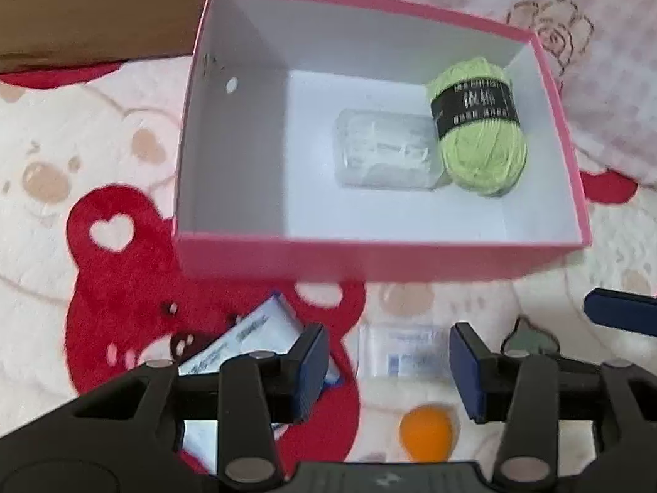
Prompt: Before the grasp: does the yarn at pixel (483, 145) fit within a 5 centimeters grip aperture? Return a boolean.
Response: False

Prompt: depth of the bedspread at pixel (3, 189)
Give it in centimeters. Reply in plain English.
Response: From where the picture was taken, the bedspread at pixel (3, 189) is about 29.6 centimeters away.

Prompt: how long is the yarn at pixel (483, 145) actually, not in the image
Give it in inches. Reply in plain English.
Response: The estimated length of the yarn at pixel (483, 145) is 4.8 inches.

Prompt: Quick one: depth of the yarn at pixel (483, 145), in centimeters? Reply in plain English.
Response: The yarn at pixel (483, 145) appears at a camera distance of 37.5 centimeters.

